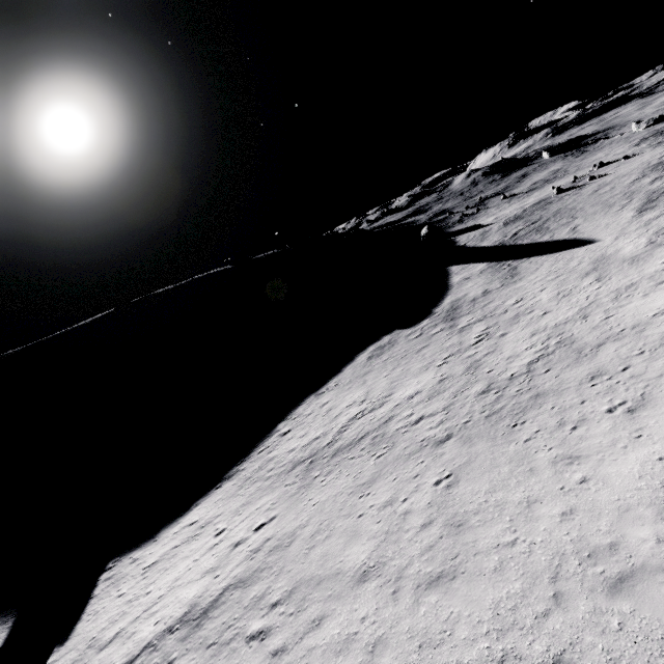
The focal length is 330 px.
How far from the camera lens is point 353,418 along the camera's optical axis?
22.1 meters

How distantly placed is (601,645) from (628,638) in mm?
502

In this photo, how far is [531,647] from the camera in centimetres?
689

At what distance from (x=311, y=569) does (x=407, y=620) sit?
451 centimetres

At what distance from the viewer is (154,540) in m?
21.8

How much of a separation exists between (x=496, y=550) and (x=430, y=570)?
196 centimetres

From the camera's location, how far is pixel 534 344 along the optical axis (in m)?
19.0

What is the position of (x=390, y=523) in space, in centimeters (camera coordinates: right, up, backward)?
(213, -696, -1208)

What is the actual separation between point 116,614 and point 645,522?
22328mm

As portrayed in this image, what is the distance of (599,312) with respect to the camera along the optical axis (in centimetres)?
1877

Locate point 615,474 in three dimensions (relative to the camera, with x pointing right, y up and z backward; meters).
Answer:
(8.05, -4.05, -9.42)

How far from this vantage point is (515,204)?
69500 millimetres

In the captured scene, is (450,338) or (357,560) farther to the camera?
(450,338)

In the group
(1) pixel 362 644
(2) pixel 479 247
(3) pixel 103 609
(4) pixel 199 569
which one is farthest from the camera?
(2) pixel 479 247

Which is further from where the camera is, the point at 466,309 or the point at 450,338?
the point at 466,309

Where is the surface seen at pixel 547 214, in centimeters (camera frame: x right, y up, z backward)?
(2875, 1573, -4434)

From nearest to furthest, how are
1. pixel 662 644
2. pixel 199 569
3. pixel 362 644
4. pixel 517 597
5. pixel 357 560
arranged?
pixel 662 644 < pixel 517 597 < pixel 362 644 < pixel 357 560 < pixel 199 569

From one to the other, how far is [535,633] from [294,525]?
34.2 ft

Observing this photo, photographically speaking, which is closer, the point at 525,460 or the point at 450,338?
the point at 525,460

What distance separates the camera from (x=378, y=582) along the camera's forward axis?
10.1m

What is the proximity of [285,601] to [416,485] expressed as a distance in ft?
20.1

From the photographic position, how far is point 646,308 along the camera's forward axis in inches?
658

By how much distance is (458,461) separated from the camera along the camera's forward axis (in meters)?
13.2
